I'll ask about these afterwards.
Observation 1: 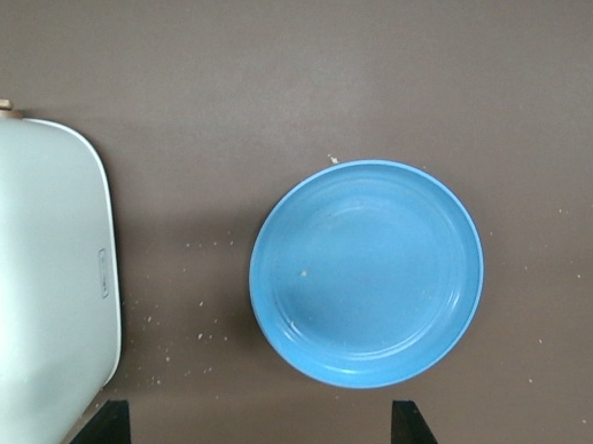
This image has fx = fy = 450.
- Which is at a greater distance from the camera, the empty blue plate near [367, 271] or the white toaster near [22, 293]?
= empty blue plate
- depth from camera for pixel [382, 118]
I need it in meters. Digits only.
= 0.379
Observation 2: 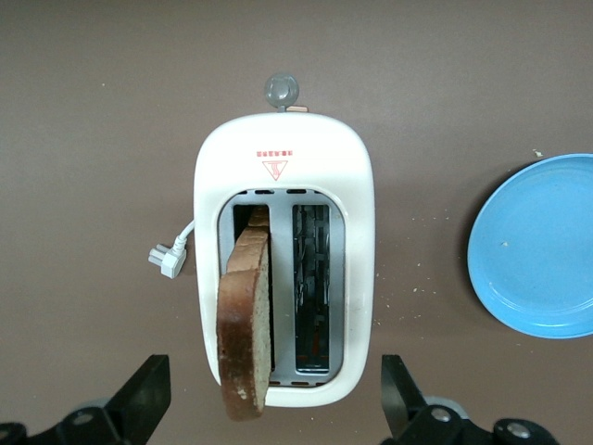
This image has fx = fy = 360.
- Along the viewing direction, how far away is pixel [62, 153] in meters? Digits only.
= 0.415
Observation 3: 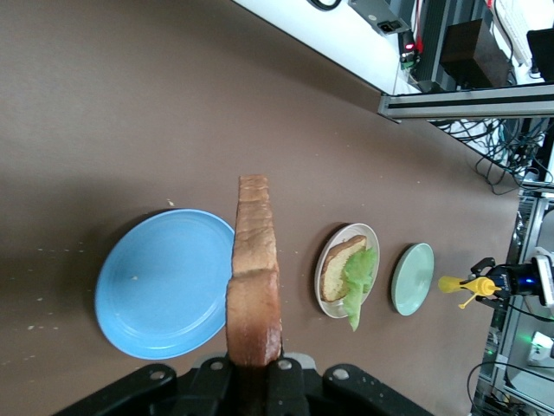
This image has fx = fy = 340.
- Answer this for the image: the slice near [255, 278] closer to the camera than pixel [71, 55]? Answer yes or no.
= yes
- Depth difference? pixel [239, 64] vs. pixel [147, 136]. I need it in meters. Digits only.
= 0.062
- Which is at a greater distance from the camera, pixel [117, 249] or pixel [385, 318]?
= pixel [385, 318]
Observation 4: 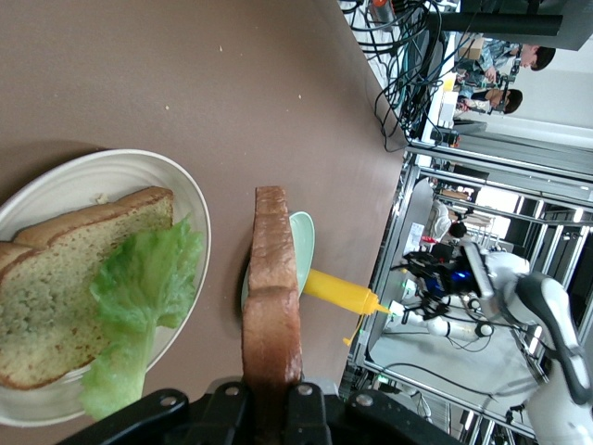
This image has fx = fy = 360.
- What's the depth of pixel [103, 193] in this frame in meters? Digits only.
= 0.243
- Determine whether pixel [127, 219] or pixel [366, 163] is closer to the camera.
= pixel [127, 219]
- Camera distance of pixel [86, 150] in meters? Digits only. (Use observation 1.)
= 0.337
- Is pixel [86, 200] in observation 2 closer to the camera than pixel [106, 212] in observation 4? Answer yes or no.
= no
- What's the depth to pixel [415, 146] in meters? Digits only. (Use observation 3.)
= 0.802
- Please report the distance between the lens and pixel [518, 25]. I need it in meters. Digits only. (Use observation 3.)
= 1.001
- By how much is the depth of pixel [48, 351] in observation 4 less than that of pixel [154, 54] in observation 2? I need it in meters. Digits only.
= 0.160
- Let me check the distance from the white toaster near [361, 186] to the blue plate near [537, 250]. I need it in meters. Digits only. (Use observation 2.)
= 0.272
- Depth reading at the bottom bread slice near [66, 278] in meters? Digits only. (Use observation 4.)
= 0.220
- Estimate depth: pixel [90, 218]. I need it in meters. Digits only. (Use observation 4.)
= 0.228
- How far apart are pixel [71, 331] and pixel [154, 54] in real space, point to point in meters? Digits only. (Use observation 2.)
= 0.360
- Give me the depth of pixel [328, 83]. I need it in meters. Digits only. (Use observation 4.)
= 0.551
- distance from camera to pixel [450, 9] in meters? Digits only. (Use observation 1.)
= 0.371
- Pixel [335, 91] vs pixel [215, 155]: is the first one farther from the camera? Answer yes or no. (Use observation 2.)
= yes
